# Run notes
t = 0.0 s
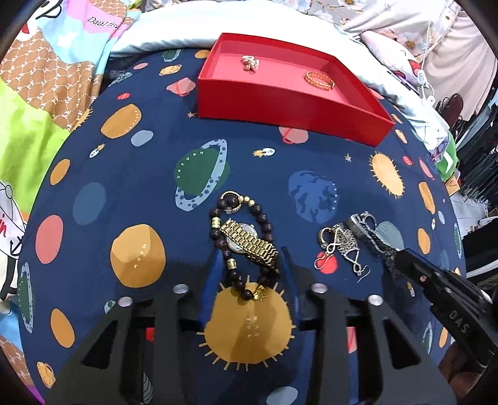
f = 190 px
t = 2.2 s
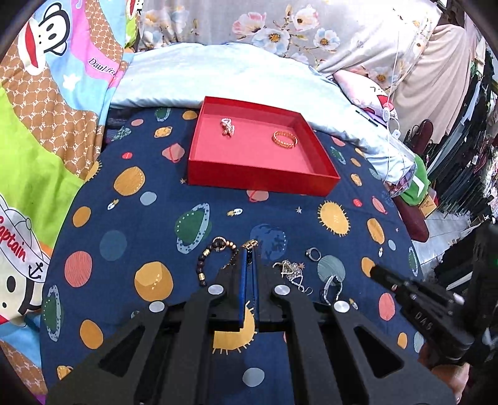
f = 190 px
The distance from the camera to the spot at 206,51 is 74.2 cm.
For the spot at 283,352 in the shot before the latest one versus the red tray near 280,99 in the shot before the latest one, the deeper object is the red tray near 280,99 in the shot before the latest one.
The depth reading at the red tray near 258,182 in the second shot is 28.1 cm.
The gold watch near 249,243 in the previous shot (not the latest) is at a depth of 13.1 cm.
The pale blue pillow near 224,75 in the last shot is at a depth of 54.3 cm.
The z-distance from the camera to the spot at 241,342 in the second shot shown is 16.3 cm.
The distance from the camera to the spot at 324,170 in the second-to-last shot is 18.0 cm.
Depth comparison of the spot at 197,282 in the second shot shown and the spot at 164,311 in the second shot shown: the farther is the spot at 197,282 in the second shot shown.
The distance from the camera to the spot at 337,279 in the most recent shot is 23.5 cm.
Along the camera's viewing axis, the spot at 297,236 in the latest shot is 26.3 cm out.
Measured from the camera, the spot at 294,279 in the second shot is 22.3 cm away.
